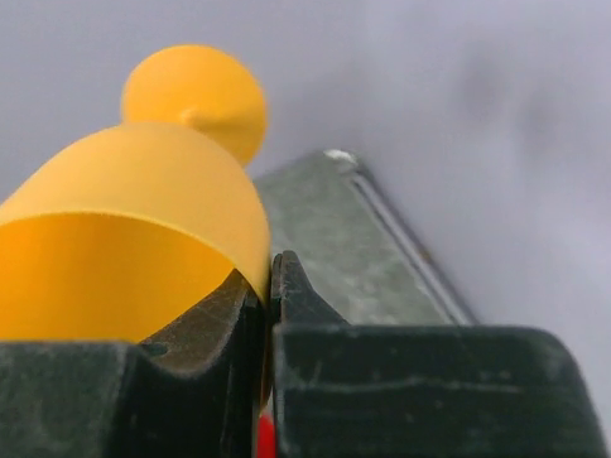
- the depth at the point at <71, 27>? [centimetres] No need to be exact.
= 43
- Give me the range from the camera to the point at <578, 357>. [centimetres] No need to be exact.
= 48
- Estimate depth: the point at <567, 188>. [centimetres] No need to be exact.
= 38
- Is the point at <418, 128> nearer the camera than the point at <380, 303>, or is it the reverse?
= point at <418, 128>
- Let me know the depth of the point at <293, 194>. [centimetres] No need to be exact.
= 75
